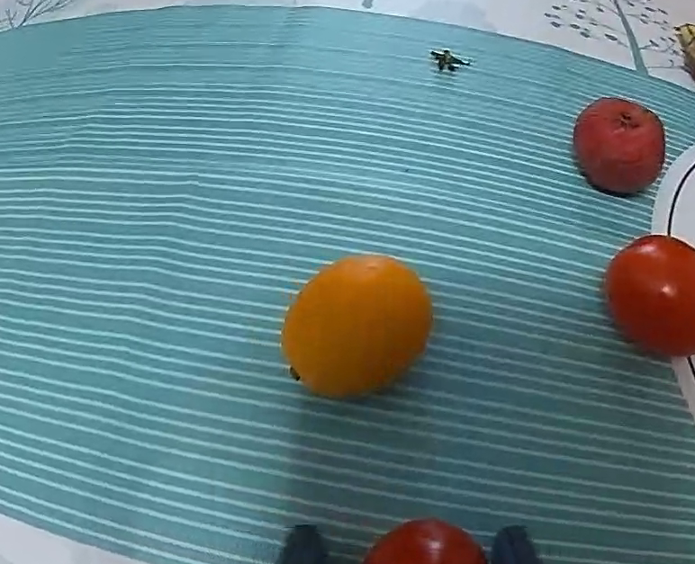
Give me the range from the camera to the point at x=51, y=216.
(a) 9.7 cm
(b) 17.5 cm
(b)
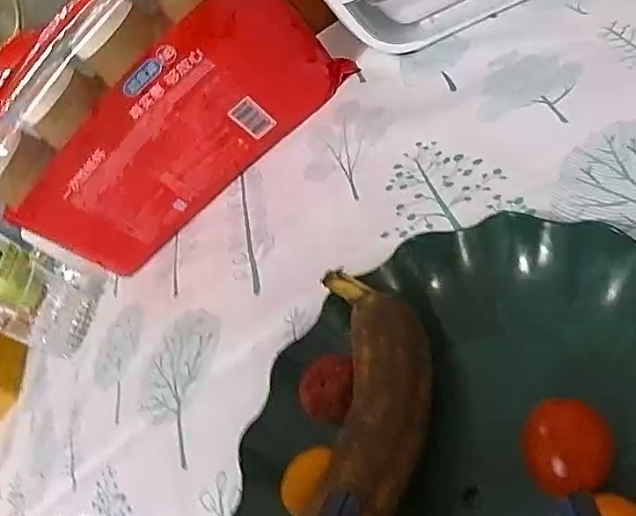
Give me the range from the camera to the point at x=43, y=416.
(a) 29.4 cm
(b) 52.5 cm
(b)
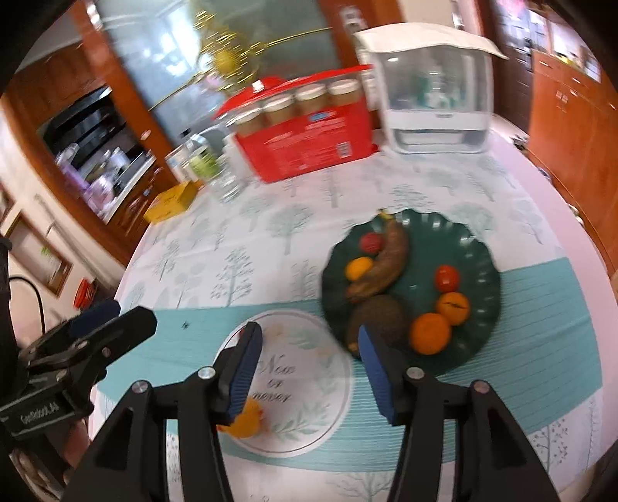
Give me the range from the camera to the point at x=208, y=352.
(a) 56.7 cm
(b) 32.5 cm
(b)
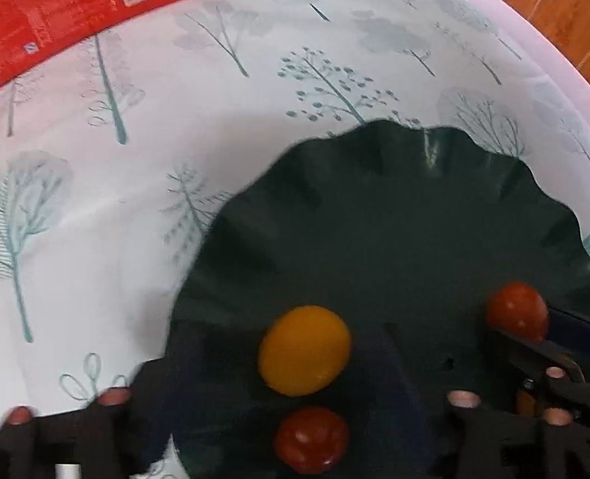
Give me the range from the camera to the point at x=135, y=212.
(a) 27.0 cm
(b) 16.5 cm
(b)
